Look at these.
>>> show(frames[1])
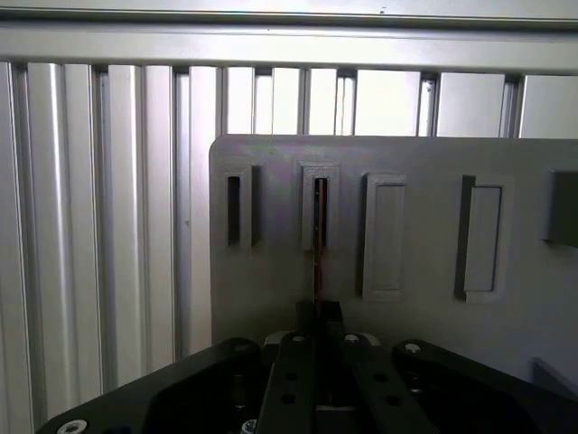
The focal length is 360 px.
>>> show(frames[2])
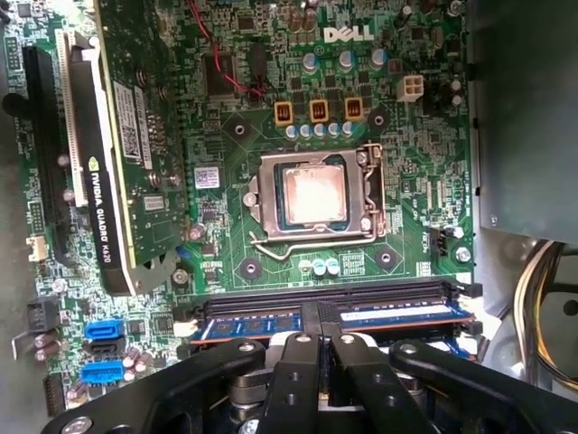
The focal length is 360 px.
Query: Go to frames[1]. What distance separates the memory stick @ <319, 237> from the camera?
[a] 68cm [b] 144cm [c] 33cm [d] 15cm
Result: [d] 15cm
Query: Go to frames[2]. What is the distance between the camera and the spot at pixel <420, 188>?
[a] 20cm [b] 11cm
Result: [a] 20cm
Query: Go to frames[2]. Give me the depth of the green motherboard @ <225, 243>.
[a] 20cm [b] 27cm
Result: [a] 20cm
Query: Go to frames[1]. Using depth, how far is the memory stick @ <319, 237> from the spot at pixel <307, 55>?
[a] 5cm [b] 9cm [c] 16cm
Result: [b] 9cm
